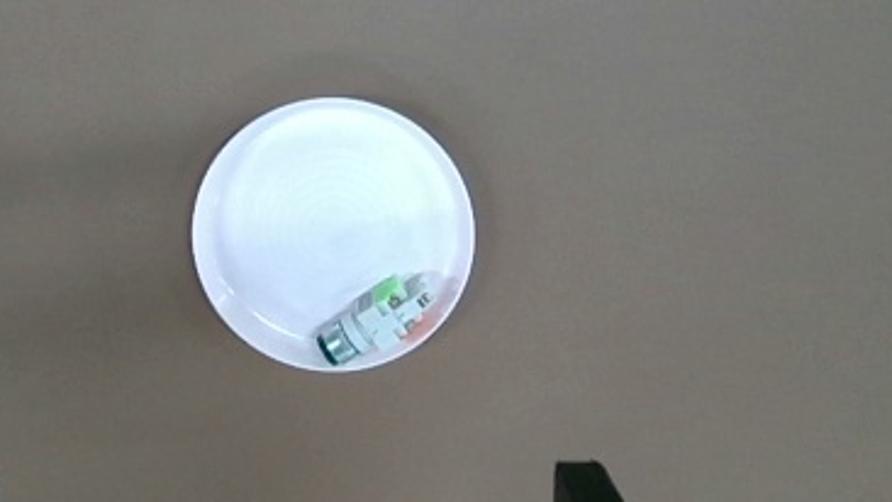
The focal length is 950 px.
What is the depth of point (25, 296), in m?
0.648
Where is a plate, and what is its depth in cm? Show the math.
Pixel: (330, 198)
Edges: (193, 235), (474, 235)
Apparent size = 474 − 193 = 281 px
Real size ≈ 18.4 cm
Distance from the camera = focal length × real size / apparent size = 950 × 18.4 / 281 = 62.2 cm
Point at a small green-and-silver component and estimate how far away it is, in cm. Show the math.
Pixel: (391, 308)
Edges: (327, 360), (434, 276)
Apparent size = √((434 − 327)² + (360 − 276)²) = 136 px
Real size ≈ 9.0 cm
Distance from the camera = focal length × real size / apparent size = 950 × 9.0 / 136 = 62.9 cm
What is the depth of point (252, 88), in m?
0.620
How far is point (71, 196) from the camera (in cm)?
63.5
